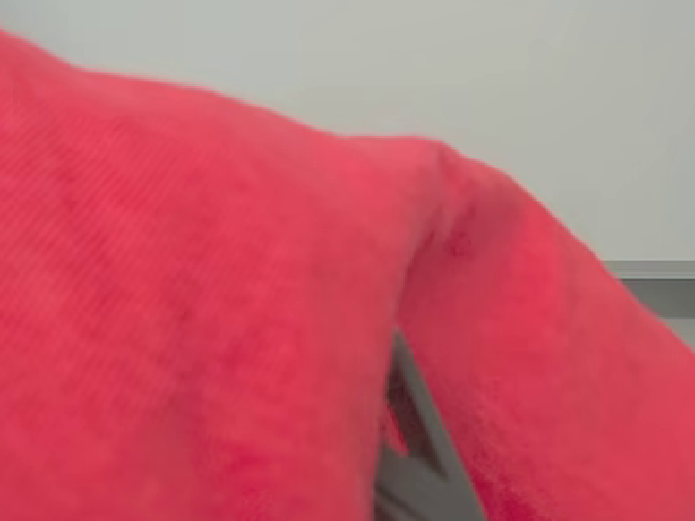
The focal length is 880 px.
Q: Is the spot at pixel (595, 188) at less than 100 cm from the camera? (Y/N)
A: Y.
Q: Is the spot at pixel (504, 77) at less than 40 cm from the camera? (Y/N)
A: N.
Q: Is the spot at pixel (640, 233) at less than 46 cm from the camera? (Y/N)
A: N.
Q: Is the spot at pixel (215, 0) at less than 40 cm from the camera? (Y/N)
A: N.
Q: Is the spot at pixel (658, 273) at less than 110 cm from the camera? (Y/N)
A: Y.
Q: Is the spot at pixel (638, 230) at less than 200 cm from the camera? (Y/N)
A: Y.
